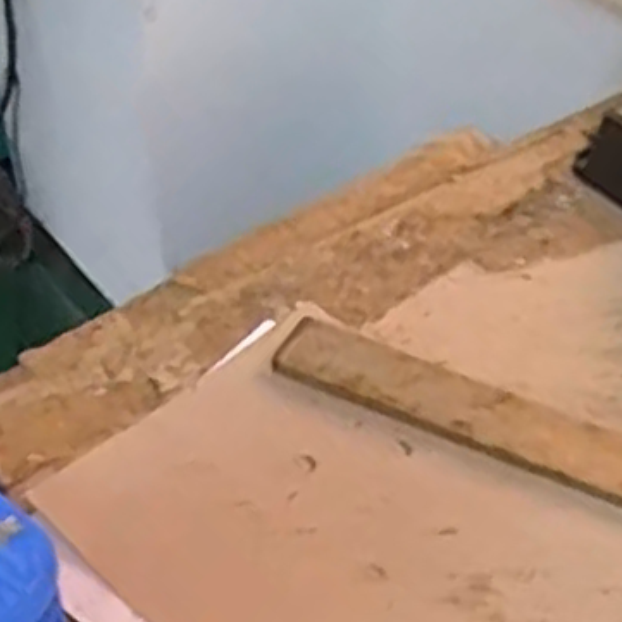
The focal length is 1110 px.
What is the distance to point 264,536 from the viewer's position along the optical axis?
0.692 m

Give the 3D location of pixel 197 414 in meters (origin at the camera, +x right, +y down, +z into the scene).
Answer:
(-0.079, 0.072, 0.767)

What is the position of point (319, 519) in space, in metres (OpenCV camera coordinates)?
(0.005, 0.133, 0.705)

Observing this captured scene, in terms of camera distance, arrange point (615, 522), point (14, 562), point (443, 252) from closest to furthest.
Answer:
point (14, 562) → point (615, 522) → point (443, 252)

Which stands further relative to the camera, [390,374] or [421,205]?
[421,205]

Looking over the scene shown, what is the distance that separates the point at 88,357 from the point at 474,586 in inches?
12.38

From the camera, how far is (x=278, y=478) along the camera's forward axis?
0.727 metres

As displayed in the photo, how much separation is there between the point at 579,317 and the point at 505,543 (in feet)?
0.748

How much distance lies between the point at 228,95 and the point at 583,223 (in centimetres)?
62.2

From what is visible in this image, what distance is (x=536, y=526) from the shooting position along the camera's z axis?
0.701 m

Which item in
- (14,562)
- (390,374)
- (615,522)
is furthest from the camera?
(390,374)

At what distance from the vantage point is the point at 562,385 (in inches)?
31.80

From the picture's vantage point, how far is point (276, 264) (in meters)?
0.869

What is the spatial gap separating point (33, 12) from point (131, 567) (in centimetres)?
111.0

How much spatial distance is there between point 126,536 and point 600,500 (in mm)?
304

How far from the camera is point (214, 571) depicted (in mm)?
673

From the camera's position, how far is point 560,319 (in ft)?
2.793

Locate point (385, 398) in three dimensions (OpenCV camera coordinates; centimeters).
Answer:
(5.2, 6.1, 77.3)

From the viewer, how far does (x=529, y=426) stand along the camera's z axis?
0.746 meters

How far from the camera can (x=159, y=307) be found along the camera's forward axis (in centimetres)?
82.9

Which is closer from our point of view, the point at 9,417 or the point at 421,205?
the point at 9,417

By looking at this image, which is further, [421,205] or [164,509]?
[421,205]

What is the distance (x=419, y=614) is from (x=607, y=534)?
5.27 inches
